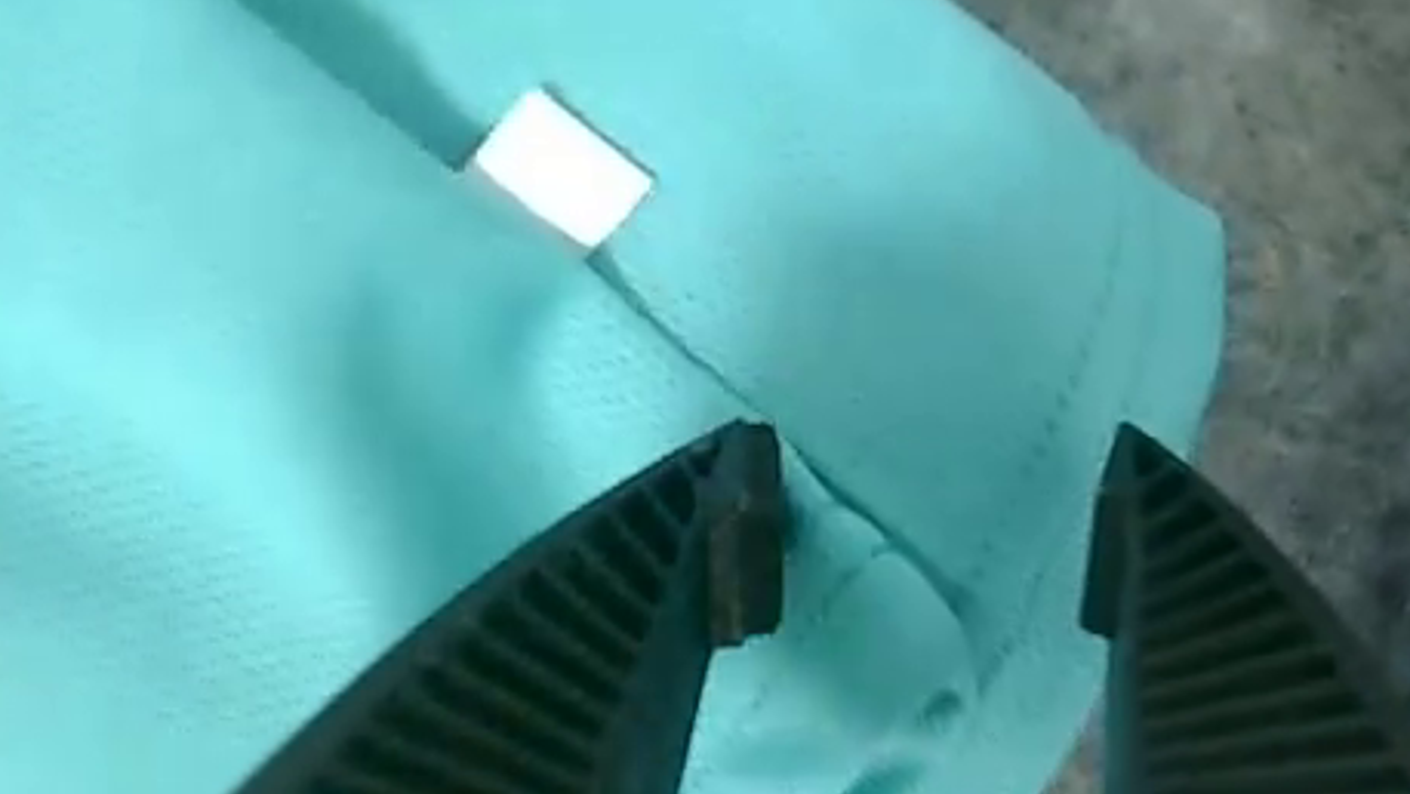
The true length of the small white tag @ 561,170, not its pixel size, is 1.4 cm.
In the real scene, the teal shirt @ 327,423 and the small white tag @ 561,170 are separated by 2.9 cm, point to point.
